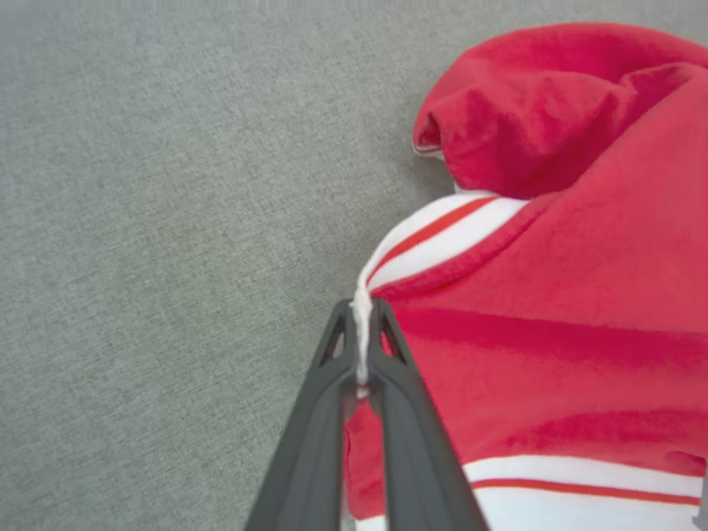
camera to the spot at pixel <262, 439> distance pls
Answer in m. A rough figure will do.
That's 0.13 metres.
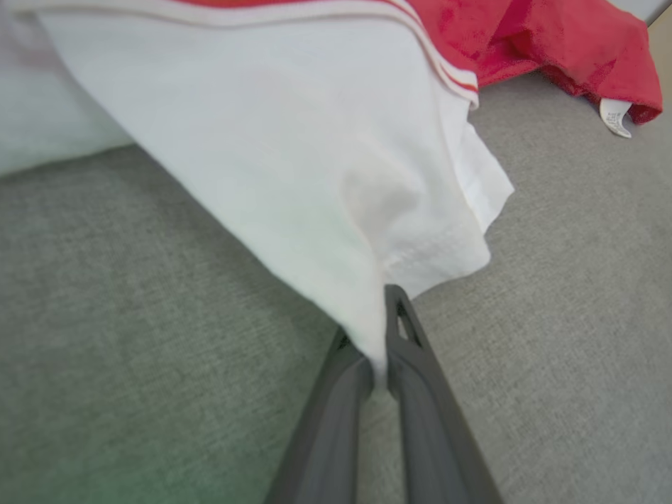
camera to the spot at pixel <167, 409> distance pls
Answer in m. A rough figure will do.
That's 0.09 metres.
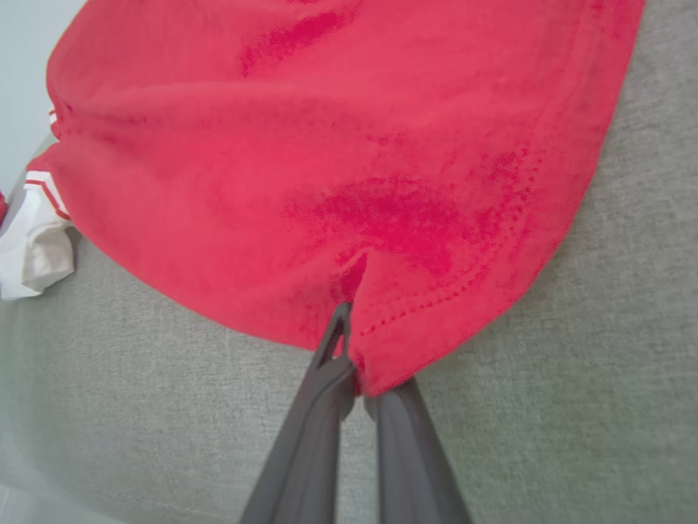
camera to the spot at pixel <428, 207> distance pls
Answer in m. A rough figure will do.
That's 0.11 metres.
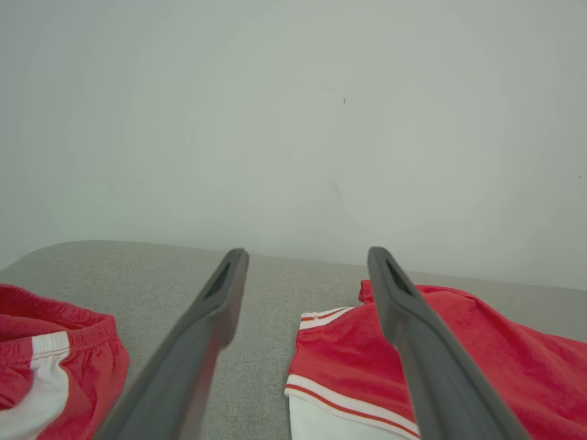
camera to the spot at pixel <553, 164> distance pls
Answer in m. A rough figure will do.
That's 0.59 metres.
